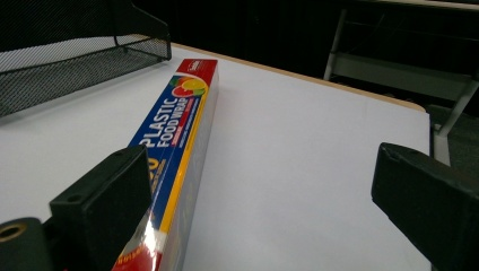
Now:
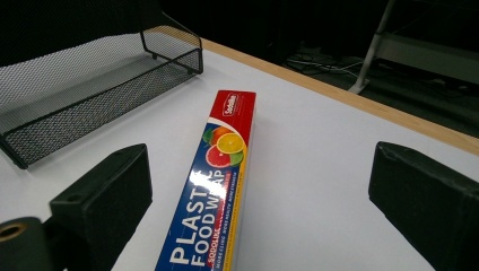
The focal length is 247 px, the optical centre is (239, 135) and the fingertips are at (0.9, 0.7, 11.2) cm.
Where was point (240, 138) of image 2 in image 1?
[202, 82]
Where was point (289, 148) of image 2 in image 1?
[250, 106]
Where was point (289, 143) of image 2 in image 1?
[250, 103]
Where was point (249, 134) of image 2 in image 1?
[210, 80]
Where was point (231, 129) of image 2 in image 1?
[194, 77]
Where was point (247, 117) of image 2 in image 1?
[209, 72]
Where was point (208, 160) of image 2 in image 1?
[174, 94]
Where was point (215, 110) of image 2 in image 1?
[180, 68]
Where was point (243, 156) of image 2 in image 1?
[205, 91]
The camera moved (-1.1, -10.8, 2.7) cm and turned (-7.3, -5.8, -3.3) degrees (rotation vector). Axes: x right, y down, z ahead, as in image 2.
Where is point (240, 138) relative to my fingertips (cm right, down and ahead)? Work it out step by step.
Same point in image 1: (202, 82)
Lens distortion: small
With the camera's turn undone = (202, 82) rotated by (7.3, 5.8, 3.3) degrees = (231, 47)
Shift in y = 47 - 138 = -91 px
Pixels from centre = 47 - 135 = -88 px
Depth = (focal length * move down - pixels from centre * move ahead) / shift = (247 * (-10.8) - (-88) * 2.7) / (-91) = (-2667.6 - (-237.6)) / (-91) = -2430 / (-91) = 26.7 cm
Right of the camera = (x - centre x) * depth / focal length = (240 - 239) * 26.7 / 247 = 0.1 cm
Down from the camera = (y - centre y) * depth / focal length = (138 - 135) * 26.7 / 247 = 0.3 cm
Offset = (right, down, depth) - fingertips = (0.1, 0.3, 26.7) - (0.9, 0.7, 11.2) = (-0.8, -0.4, 15.5) cm
Would closing now pinch that exact spot? no
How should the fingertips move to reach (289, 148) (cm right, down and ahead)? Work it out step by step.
Same point in image 1: (250, 106)
Lens distortion: small
With the camera's turn undone = (250, 106) rotated by (7.3, 5.8, 3.3) degrees = (278, 74)
Shift in y = 74 - 148 = -74 px
Pixels from centre = 74 - 135 = -61 px
Depth = (focal length * move down - pixels from centre * move ahead) / shift = (247 * (-10.8) - (-61) * 2.7) / (-74) = (-2667.6 - (-164.7)) / (-74) = -2502.9 / (-74) = 33.8 cm
Right of the camera ≈ 7.0 cm
Down from the camera ≈ 1.8 cm
Offset = (right, down, depth) - fingertips = (7.0, 1.8, 33.8) - (0.9, 0.7, 11.2) = (6.1, 1.1, 22.6) cm
Would closing now pinch that exact spot? no
